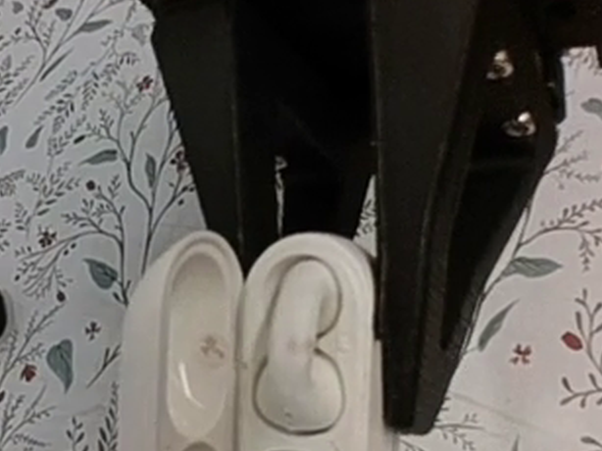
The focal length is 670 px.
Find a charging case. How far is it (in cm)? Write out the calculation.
Position in the image: (195, 434)
Endpoints: (121, 424), (391, 432)
Apparent size = √((391 − 121)² + (432 − 424)²) = 270 px
Real size ≈ 4.3 cm
Depth = focal length × real size / apparent size = 670 × 4.3 / 270 = 10.7 cm
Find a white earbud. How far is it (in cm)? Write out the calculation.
Position in the image: (299, 399)
Endpoints: (299, 263), (299, 432)
Apparent size = 432 − 263 = 169 px
Real size ≈ 2.6 cm
Depth = focal length × real size / apparent size = 670 × 2.6 / 169 = 10.3 cm
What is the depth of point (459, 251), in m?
0.119
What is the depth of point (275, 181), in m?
0.123
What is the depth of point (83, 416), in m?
0.365
